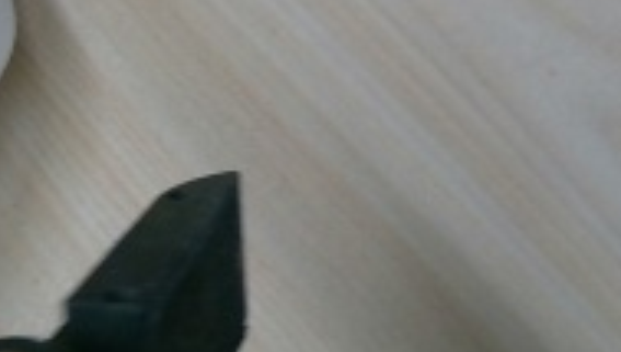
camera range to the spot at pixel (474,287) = 15.4 cm.
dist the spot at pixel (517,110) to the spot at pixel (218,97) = 7.0 cm.
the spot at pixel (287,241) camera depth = 16.3 cm.
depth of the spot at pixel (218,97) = 17.3 cm.
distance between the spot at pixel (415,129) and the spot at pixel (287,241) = 3.9 cm.
